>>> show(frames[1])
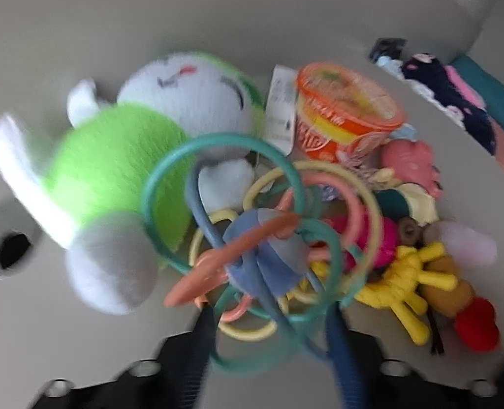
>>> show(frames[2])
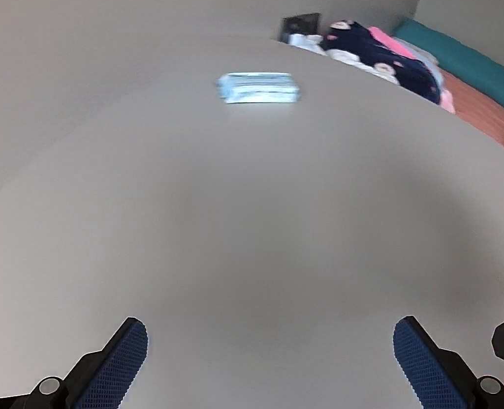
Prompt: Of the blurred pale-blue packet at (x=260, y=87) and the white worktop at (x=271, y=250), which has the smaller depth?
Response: The white worktop is nearer.

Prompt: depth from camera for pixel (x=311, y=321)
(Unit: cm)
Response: Approximately 16.9 cm.

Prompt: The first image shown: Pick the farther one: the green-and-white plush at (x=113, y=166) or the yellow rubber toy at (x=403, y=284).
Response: the yellow rubber toy

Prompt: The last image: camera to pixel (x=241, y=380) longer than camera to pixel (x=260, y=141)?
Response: No

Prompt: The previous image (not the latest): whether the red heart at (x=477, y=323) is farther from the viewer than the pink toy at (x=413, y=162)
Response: No

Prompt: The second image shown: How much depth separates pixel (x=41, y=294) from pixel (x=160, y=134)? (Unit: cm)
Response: 11.8 cm, approximately.

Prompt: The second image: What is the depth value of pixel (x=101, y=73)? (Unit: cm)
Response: Roughly 27.9 cm.

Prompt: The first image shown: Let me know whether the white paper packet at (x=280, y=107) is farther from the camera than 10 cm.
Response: Yes

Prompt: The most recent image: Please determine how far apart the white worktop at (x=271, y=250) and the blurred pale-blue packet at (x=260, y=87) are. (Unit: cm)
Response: It comes to 19.4 cm.

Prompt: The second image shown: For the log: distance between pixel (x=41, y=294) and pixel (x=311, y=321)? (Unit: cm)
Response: Straight line: 17.8 cm.

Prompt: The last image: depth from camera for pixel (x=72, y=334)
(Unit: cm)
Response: Depth: 14.8 cm.

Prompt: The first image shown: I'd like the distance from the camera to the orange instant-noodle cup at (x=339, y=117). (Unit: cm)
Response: The camera is 22.0 cm from the orange instant-noodle cup at (x=339, y=117).

